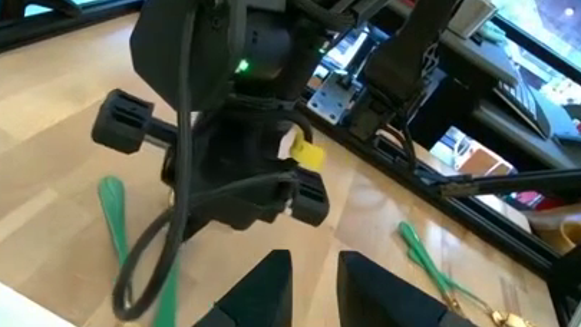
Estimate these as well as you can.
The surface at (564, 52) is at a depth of 121.9 inches.
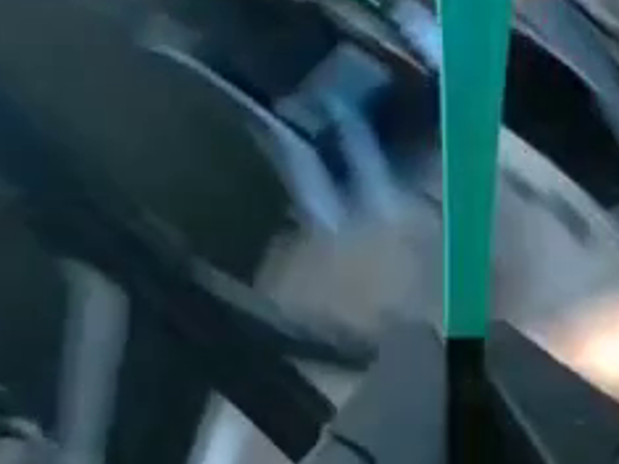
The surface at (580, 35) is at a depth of 72.6 inches.
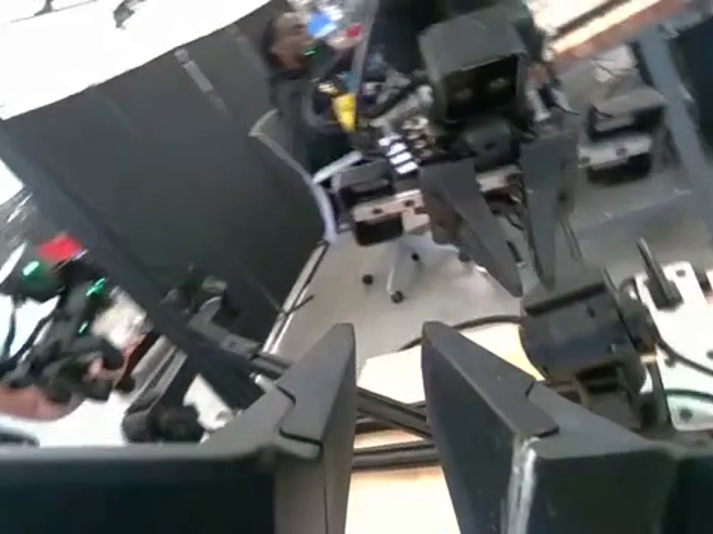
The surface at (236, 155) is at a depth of 131.7 inches.
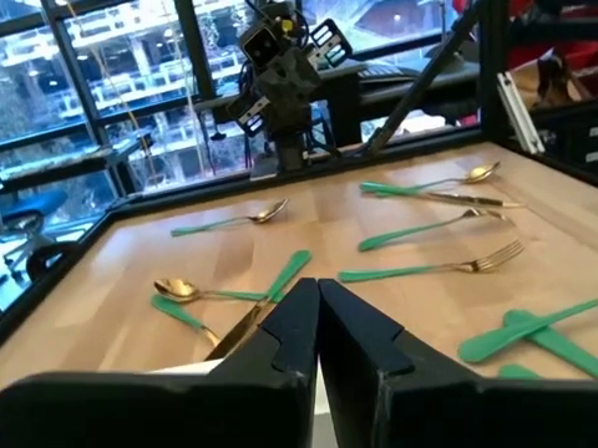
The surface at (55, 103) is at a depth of 122.4 inches.
